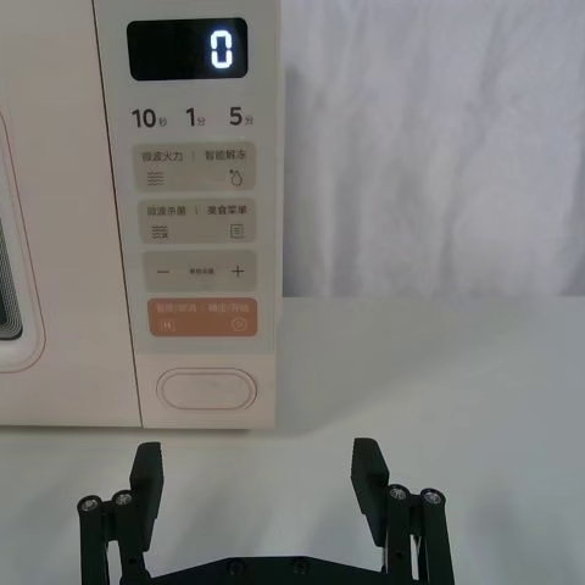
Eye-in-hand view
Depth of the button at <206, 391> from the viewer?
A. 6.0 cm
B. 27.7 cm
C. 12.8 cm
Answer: B.
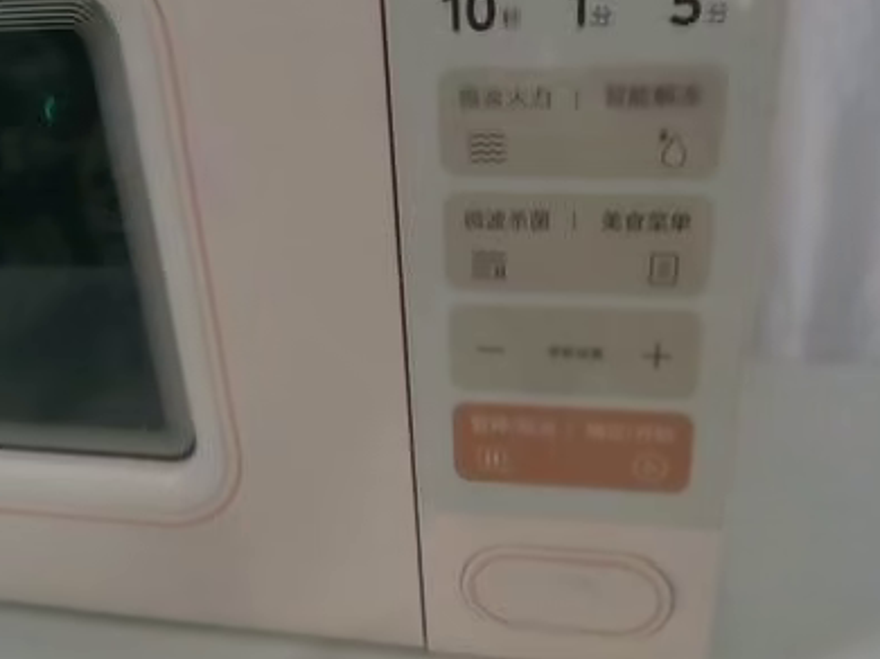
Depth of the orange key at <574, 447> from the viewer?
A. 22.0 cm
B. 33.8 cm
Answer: A.
